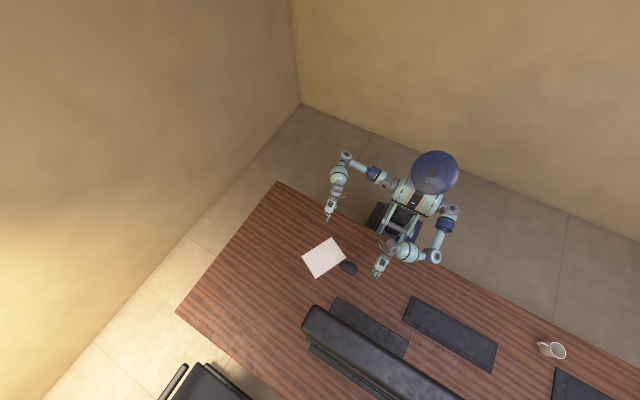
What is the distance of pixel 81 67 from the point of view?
1.37m

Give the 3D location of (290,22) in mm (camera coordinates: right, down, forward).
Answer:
(-322, -1939, 2687)

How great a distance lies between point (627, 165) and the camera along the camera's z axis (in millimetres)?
2111

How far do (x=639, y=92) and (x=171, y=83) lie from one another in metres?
3.36

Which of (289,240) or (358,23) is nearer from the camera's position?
(289,240)

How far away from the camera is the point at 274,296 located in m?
1.75

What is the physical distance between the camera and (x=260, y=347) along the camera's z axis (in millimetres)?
1607

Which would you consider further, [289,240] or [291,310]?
[289,240]

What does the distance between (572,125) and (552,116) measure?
17.1 centimetres

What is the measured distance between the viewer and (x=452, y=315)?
5.473 feet

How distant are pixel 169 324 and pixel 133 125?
182.4 cm

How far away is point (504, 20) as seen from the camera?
1.79 meters

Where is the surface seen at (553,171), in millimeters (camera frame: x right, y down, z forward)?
(2365, -289, 2491)

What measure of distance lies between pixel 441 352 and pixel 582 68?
2.24 m

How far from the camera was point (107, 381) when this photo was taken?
215.3 centimetres

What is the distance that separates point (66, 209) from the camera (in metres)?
1.62

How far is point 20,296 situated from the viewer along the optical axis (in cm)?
161.3

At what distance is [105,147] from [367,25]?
2.38m

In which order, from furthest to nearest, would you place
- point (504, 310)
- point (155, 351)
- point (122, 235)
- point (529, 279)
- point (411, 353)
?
point (529, 279) → point (155, 351) → point (122, 235) → point (504, 310) → point (411, 353)

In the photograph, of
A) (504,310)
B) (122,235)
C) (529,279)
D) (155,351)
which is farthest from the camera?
(529,279)

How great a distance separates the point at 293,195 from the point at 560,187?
9.186 ft

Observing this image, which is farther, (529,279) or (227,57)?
(529,279)

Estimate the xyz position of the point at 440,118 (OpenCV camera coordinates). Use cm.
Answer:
(131.4, -88.9, 268.2)
